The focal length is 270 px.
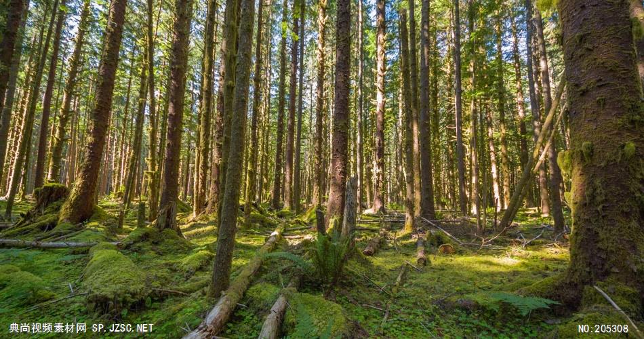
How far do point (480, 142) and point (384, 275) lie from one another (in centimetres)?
1772

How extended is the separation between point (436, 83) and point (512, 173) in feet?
61.8

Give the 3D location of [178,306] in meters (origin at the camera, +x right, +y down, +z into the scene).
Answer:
(-1.59, 1.52, 3.02)

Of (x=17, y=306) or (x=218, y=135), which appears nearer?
(x=17, y=306)

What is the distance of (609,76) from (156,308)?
225 inches

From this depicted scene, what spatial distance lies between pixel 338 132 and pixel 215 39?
1506 centimetres

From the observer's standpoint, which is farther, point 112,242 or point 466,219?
point 466,219

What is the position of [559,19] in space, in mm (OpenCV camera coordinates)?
(3222, -2036, 3707)

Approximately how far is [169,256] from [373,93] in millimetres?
23465

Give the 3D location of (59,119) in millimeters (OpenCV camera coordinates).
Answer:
(-10648, -2025, 11109)

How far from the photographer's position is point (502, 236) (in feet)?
26.7

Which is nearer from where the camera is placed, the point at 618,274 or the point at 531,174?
the point at 618,274

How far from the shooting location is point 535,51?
1759 centimetres

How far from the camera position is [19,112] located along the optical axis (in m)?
20.2

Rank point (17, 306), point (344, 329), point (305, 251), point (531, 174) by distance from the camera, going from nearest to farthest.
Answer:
point (344, 329) < point (17, 306) < point (531, 174) < point (305, 251)

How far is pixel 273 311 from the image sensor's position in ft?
8.79

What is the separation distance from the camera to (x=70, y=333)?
254cm

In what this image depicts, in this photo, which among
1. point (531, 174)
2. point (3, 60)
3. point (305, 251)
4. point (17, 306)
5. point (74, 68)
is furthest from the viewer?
point (74, 68)

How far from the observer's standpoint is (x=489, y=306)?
129 inches

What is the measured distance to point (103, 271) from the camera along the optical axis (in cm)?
356

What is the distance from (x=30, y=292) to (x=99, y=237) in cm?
299

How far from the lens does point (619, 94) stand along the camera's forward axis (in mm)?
3021

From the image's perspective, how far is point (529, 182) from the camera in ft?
13.0
